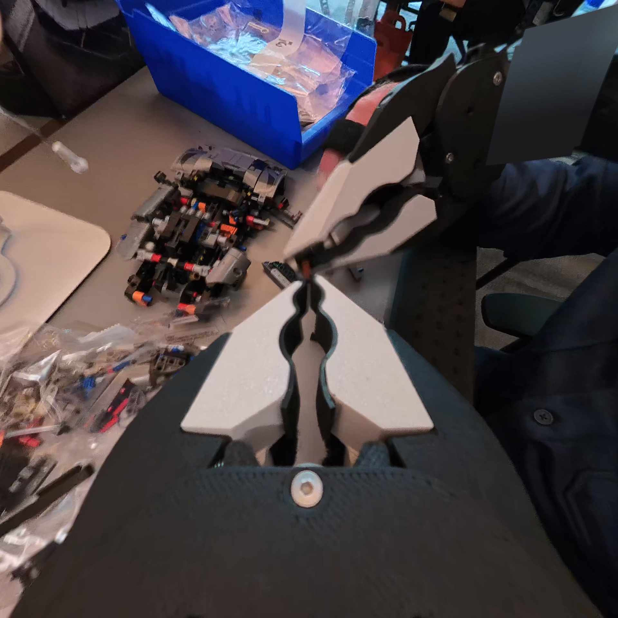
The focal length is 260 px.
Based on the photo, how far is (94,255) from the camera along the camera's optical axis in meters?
0.28

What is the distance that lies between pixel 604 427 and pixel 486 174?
24.3cm

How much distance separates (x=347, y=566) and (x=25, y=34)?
0.55m

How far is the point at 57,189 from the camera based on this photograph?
1.033ft

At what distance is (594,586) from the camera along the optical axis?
21.7cm

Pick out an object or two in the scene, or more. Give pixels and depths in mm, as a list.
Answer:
- grey desk (110, 140): 361 mm
- half-built car (200, 230): 259 mm

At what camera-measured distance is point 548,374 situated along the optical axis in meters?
0.26

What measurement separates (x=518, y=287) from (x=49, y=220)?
5.668 ft

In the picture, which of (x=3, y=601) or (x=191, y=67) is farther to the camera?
(x=191, y=67)

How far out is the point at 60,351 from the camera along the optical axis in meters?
0.21

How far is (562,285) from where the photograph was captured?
1380 millimetres

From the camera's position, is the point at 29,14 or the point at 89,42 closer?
the point at 29,14

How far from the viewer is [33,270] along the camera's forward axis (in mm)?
266

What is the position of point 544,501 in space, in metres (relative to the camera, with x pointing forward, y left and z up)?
(0.242, -0.219, -0.179)

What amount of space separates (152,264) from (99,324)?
3.08 inches

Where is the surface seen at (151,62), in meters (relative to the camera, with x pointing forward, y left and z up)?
(0.376, 0.229, 0.357)

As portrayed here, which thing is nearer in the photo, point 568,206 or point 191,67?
point 568,206

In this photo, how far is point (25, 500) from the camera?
193mm
